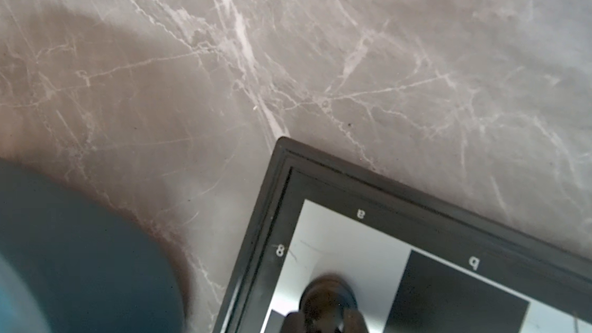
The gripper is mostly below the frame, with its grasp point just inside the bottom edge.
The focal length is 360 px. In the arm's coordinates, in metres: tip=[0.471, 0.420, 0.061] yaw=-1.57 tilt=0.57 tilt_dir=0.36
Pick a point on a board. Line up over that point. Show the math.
Board: pixel (452, 314)
Going straight down, the gripper lands at: (319, 329)
Error right in the picture ~ 0.036 m
Error up in the picture ~ -0.001 m
Picture right, in the arm's axes = (cos(yaw), sin(yaw)) = (cos(-1.57), sin(-1.57)) = (0.001, -1.000)
Picture up, in the arm's axes = (-sin(yaw), cos(yaw)) = (1.000, 0.001)
Move = error right * picture right + error up * picture up = 0.036 * (0.001, -1.000) + (-0.001) * (1.000, 0.001) = (-0.001, -0.036) m
Goal = tip + move = (0.471, 0.420) + (-0.001, -0.036) = (0.470, 0.384) m
Length of the move = sqrt((-0.001)**2 + (-0.036)**2) = 0.036 m
Lined up already (within 0.02 m)? 0.036 >= 0.02, so no
